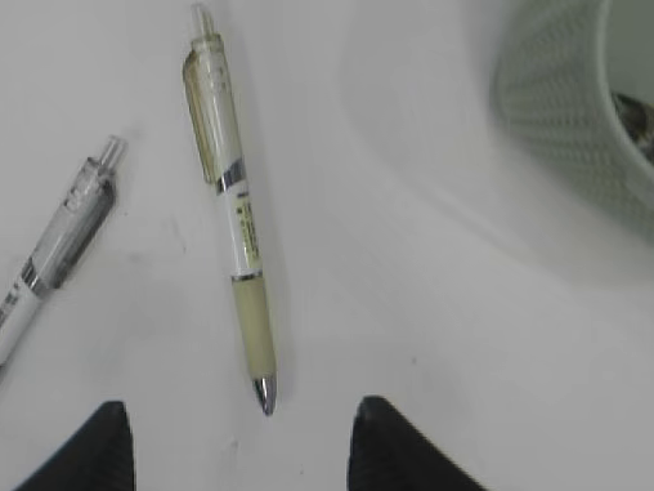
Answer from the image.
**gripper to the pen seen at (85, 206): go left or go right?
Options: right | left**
left

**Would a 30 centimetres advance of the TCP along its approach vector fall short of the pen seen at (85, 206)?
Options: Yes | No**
No

